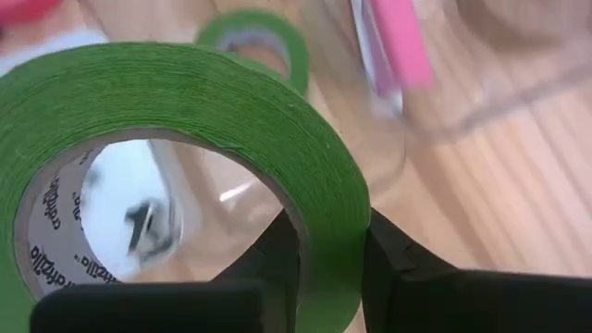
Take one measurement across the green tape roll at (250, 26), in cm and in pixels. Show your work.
Actual span ≈ 10.4 cm
Edge pixels: (215, 18), (308, 64)
Apparent span = sqrt((308 - 215)^2 + (64 - 18)^2) = 104 px
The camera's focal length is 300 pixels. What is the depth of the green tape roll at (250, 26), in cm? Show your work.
Distance from the camera = focal length * actual span / apparent span = 300 * 10.4 / 104 = 30.0 cm
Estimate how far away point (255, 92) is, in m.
0.071
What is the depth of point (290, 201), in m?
0.079
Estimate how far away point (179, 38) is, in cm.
32.7
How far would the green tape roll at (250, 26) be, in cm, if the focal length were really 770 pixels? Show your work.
Distance from the camera = focal length * actual span / apparent span = 770 * 10.4 / 104 = 77.0 cm
